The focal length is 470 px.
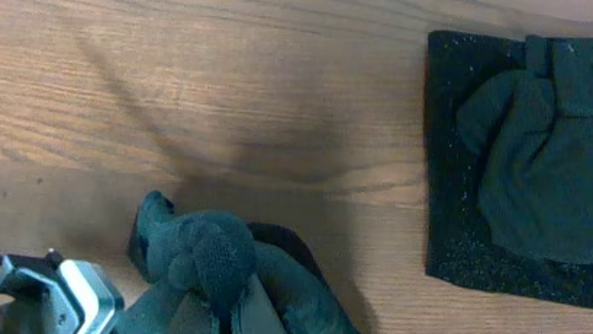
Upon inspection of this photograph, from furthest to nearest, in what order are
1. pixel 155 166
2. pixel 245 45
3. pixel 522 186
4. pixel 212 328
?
pixel 245 45 > pixel 155 166 > pixel 522 186 > pixel 212 328

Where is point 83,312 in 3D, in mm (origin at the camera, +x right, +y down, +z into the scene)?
(-119, 82, 253)

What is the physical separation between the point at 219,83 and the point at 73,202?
0.669 feet

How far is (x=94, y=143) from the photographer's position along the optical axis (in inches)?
19.08

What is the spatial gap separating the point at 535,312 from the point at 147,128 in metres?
0.437

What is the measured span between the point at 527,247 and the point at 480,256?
0.039 m

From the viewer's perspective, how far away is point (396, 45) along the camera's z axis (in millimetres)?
560

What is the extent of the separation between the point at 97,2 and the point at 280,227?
33.9 cm

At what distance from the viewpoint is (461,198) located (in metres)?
0.473

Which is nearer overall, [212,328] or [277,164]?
[212,328]

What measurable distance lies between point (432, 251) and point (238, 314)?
442 millimetres

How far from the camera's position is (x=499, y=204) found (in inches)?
17.75

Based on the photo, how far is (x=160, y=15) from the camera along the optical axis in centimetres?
52.8

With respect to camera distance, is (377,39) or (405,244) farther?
(377,39)

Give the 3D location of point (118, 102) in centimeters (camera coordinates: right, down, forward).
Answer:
(-19.8, -7.1, 49.8)

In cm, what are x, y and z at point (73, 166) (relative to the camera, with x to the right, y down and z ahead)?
(-23.8, 0.0, 47.6)

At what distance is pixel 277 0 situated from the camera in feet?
1.814

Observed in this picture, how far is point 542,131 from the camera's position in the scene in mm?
454

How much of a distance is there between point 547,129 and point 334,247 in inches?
8.77

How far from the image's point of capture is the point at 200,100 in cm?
51.2

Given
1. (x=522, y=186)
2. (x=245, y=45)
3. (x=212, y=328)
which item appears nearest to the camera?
(x=212, y=328)

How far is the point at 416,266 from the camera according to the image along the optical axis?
1.660 ft

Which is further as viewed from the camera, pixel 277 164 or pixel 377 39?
pixel 377 39
